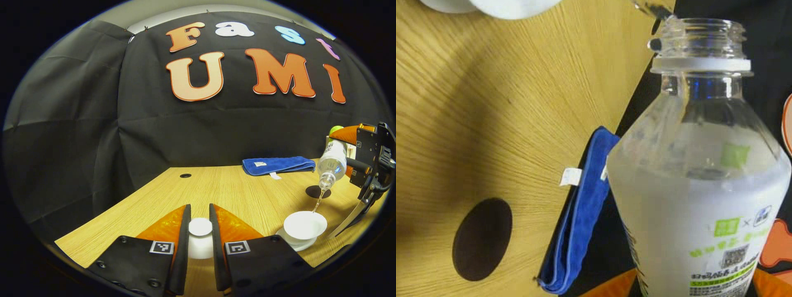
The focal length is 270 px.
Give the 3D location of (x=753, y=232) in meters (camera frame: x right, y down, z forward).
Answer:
(0.039, 0.026, 0.056)

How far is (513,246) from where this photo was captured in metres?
0.313

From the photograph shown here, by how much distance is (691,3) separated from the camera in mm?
591

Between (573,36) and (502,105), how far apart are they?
12.1cm

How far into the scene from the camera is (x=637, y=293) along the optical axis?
0.103 meters

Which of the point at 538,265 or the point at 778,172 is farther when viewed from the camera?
the point at 538,265

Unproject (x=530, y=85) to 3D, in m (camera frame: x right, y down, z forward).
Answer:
(-0.062, -0.064, 0.234)

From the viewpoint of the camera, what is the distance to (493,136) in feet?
0.700

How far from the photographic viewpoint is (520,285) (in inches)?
13.77

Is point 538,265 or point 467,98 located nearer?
point 467,98

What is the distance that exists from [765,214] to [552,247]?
426mm

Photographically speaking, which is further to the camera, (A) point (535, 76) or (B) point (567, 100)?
(B) point (567, 100)

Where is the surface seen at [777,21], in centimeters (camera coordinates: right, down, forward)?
(45.1, -40.2, 50.7)

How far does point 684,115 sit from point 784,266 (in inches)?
21.27

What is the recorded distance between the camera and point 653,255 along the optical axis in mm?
69

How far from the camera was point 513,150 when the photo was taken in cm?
25.0

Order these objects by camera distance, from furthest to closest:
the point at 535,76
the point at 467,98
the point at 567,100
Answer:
the point at 567,100, the point at 535,76, the point at 467,98

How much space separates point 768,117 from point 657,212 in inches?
22.23

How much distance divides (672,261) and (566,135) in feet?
0.973

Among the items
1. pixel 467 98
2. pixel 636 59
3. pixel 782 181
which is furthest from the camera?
pixel 636 59

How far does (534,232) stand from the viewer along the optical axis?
1.182 feet

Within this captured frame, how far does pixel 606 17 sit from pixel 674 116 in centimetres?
30.1

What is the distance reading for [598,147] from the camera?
0.458 meters
